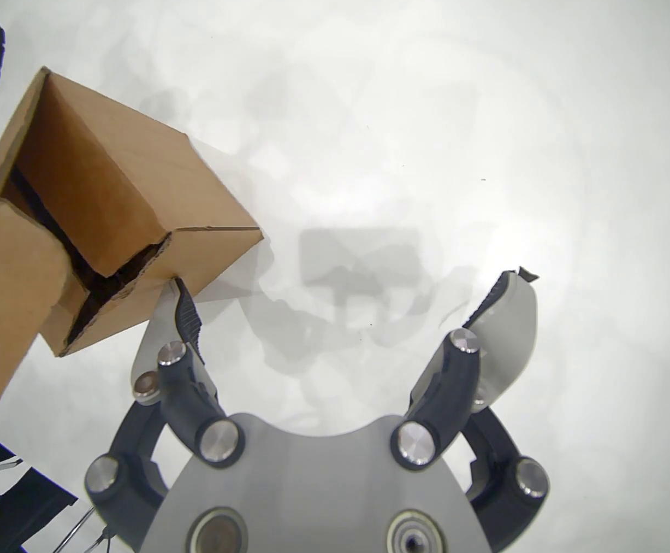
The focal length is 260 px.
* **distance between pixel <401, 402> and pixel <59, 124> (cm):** 21.9
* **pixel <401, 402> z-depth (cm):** 17.5
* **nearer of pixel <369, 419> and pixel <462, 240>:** pixel <462, 240>
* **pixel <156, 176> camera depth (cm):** 10.2
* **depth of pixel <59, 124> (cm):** 8.2
